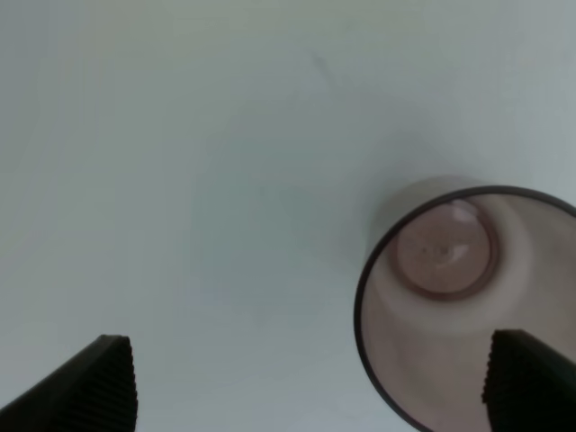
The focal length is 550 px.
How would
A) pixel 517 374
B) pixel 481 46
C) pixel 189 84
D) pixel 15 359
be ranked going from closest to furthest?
pixel 517 374, pixel 481 46, pixel 189 84, pixel 15 359

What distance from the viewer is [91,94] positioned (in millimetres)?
252

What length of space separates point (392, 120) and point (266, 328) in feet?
0.358

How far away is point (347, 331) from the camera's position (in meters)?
0.247

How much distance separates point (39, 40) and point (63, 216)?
0.081 meters

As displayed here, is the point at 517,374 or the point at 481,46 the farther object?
the point at 481,46

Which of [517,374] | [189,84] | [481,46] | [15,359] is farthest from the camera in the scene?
[15,359]

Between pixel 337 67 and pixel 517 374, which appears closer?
pixel 517 374

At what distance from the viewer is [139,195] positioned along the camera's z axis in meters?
0.255

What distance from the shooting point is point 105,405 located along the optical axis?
0.336 ft

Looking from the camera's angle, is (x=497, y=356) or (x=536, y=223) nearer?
(x=497, y=356)

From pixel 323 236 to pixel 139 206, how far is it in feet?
0.285

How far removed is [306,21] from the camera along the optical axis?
232 mm

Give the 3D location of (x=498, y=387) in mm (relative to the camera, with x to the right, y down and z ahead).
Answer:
(42, 35, 109)

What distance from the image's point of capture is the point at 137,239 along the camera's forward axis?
0.258 m

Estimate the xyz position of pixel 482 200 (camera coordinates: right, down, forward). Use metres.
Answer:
(0.082, -0.005, 0.229)

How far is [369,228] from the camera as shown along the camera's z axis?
9.41 inches

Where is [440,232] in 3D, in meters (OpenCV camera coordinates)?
(0.066, 0.009, 0.235)

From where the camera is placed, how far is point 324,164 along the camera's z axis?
9.40 inches

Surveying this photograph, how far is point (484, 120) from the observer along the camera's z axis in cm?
22.6

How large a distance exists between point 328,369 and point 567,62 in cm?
16.3

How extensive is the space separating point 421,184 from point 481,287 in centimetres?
5.1

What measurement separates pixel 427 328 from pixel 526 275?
0.046 m
